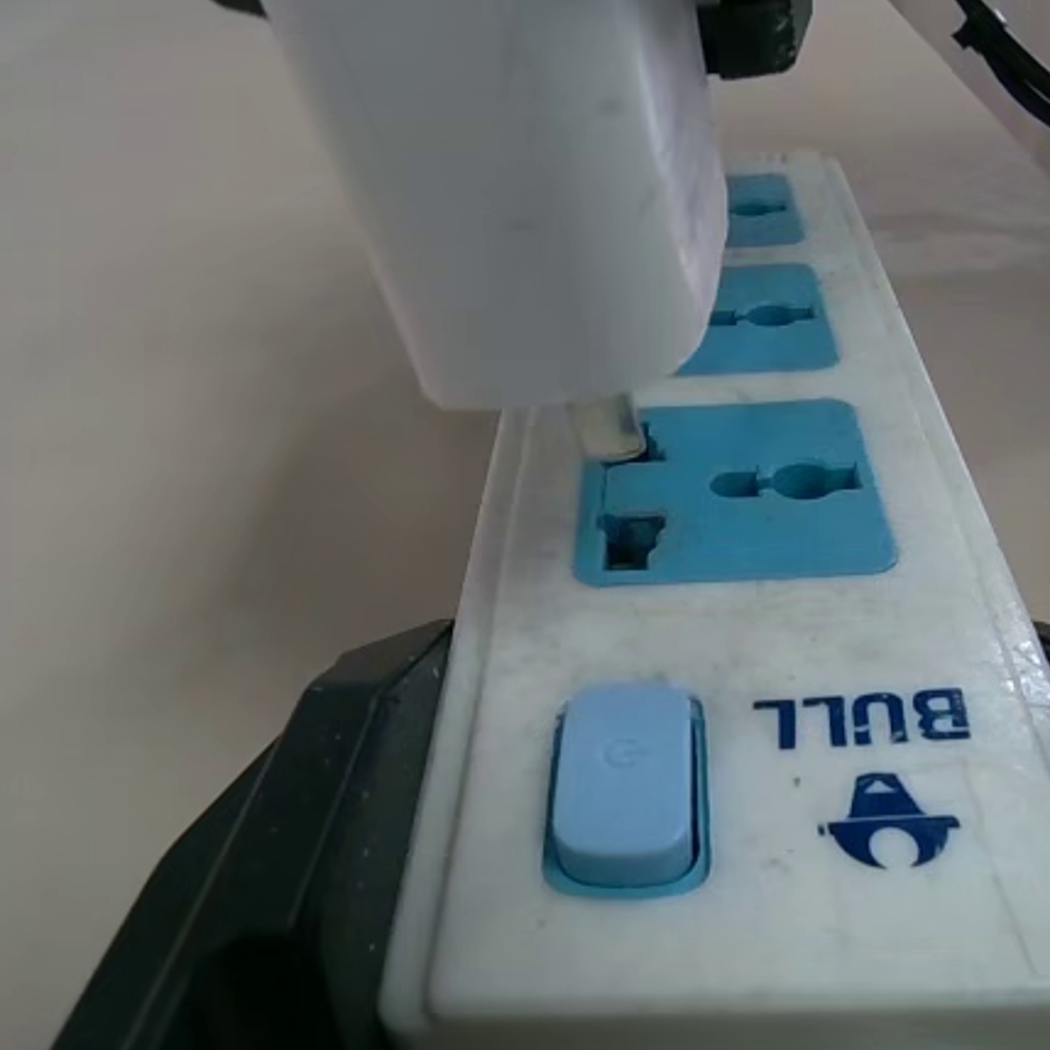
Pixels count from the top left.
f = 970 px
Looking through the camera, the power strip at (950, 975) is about 59mm away.
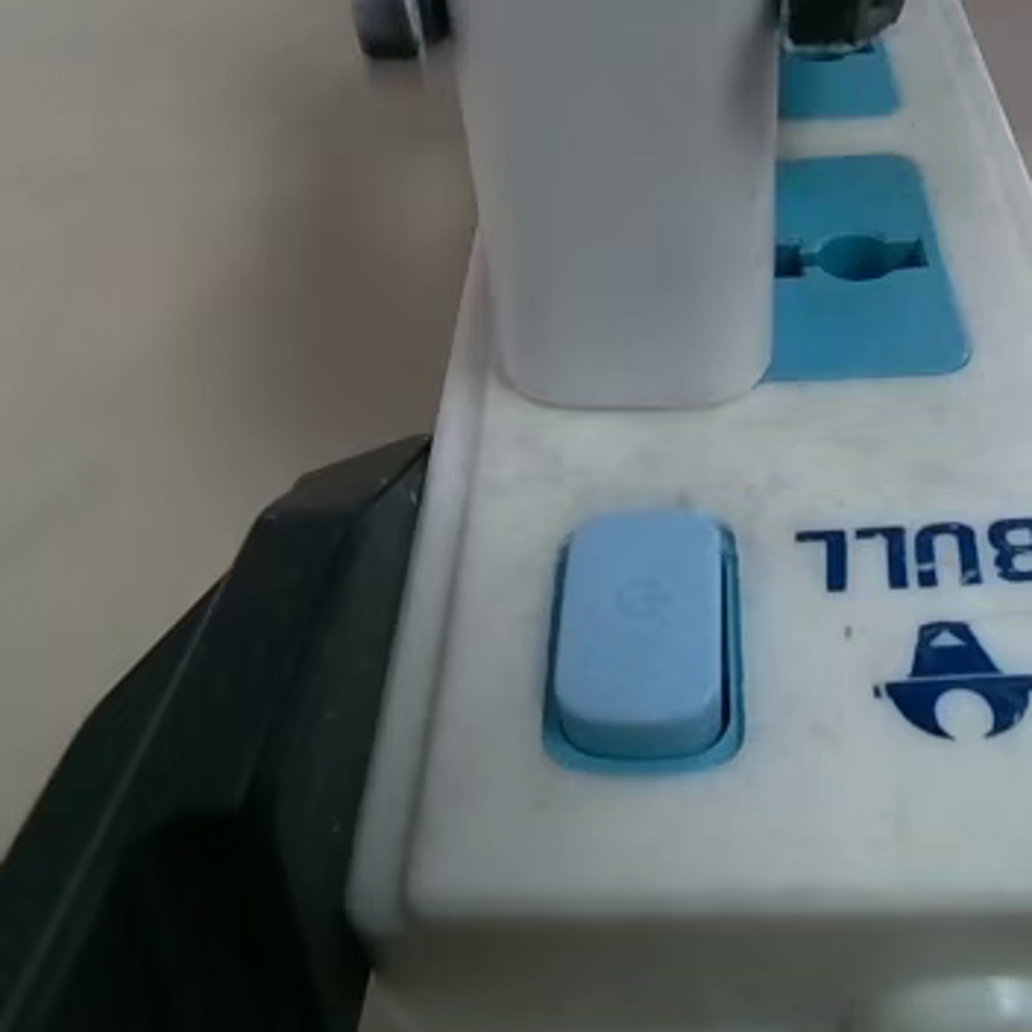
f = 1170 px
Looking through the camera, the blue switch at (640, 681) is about 72mm away.
